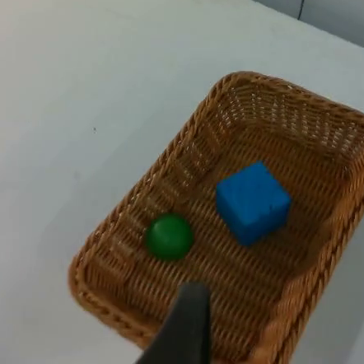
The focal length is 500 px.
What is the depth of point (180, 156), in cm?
48.7
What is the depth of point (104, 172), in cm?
53.7
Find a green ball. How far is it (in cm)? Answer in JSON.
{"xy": [168, 237], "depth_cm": 45.2}
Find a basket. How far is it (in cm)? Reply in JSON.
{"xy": [311, 105], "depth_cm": 50.9}
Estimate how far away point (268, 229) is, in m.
0.476
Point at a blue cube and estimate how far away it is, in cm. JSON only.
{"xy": [252, 202], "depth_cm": 44.5}
